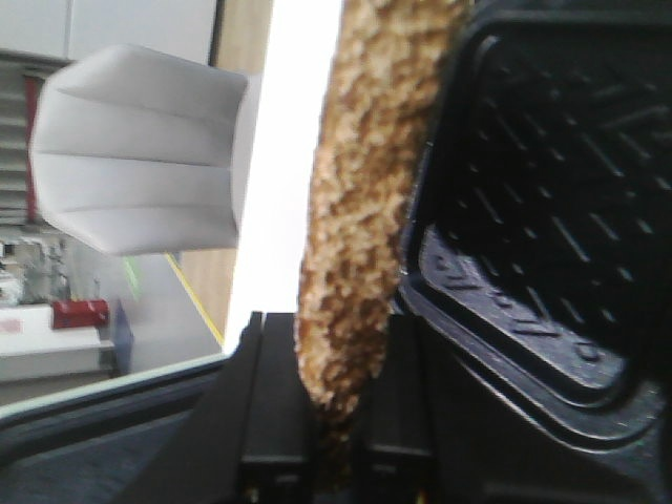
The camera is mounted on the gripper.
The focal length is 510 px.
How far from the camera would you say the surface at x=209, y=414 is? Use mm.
I'd estimate 79 millimetres.
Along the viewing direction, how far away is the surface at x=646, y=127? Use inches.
The depth is 5.4 inches.
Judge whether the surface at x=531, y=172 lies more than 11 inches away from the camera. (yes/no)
No
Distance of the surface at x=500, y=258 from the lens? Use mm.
The camera is 181 millimetres from the surface at x=500, y=258.
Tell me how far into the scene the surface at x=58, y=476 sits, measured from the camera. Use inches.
Its depth is about 6.1 inches.
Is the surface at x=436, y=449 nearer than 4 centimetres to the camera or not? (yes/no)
No
